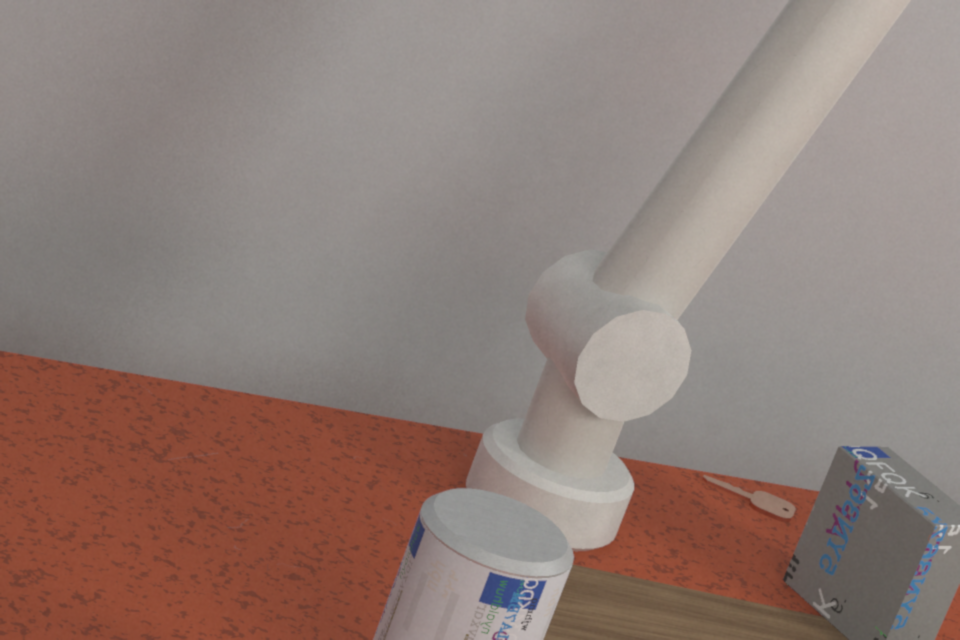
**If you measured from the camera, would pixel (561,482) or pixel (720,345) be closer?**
pixel (561,482)

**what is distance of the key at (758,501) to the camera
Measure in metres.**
around 1.67 m

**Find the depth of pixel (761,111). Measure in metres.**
around 1.48 m

